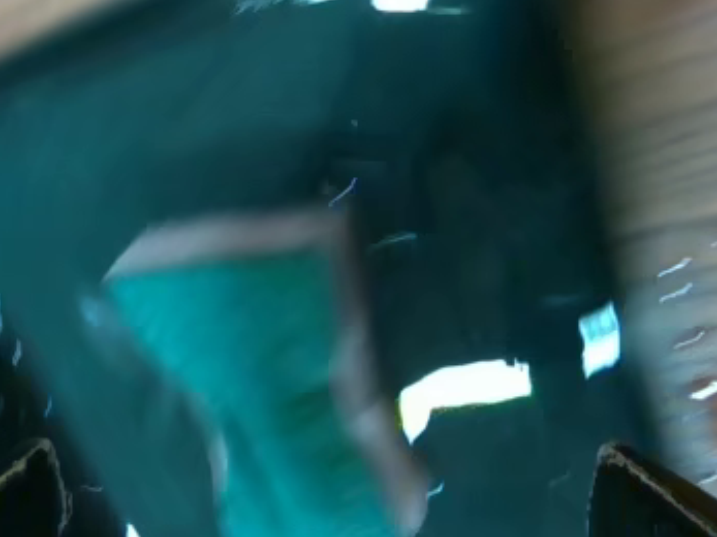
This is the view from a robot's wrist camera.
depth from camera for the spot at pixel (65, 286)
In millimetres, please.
193 mm
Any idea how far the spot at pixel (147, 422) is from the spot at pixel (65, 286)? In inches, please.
2.0 in
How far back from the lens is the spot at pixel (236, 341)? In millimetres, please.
156 mm
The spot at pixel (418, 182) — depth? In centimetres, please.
15.7 cm
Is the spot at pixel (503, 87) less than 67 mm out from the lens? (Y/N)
N
